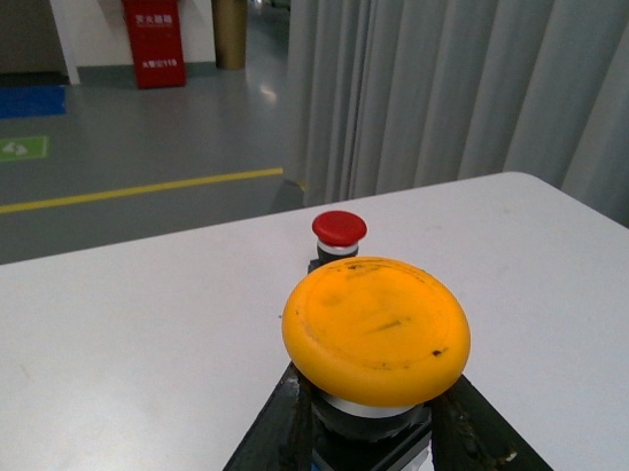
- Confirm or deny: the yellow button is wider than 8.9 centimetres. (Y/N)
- N
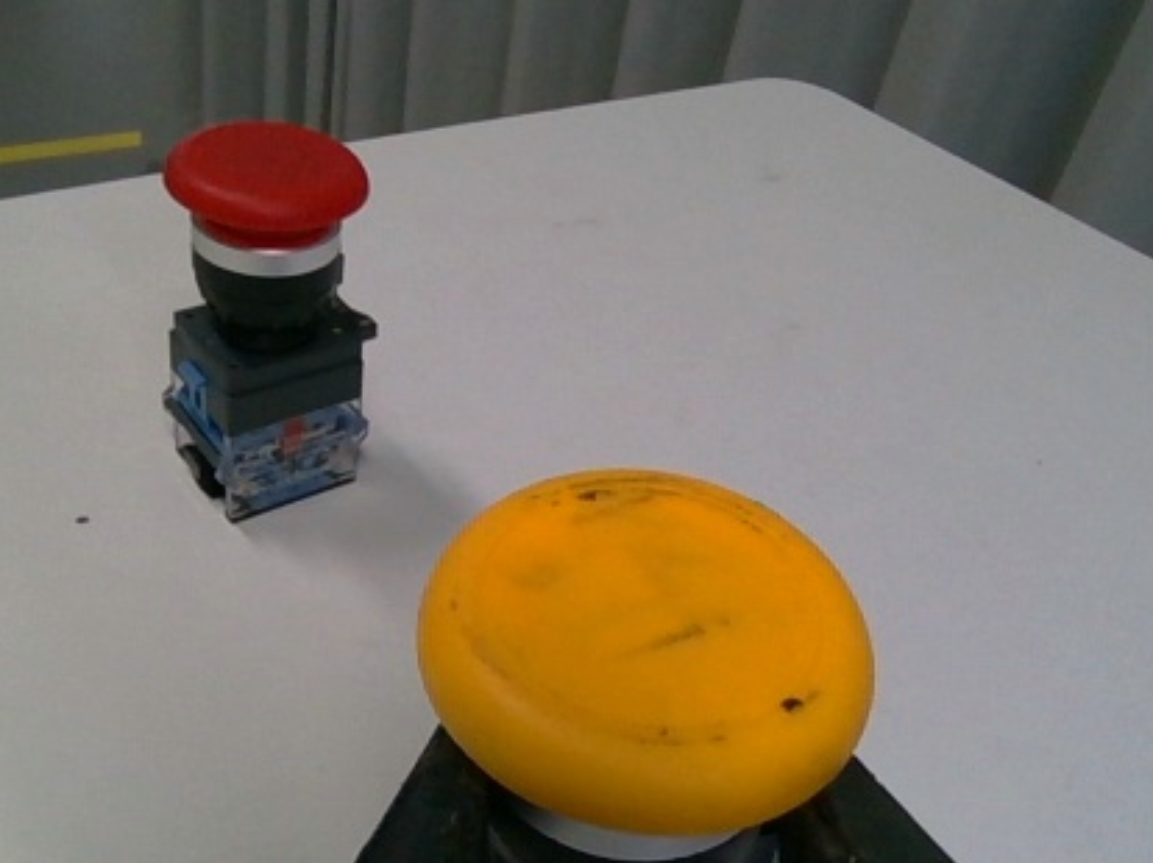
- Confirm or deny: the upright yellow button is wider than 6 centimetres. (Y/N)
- N
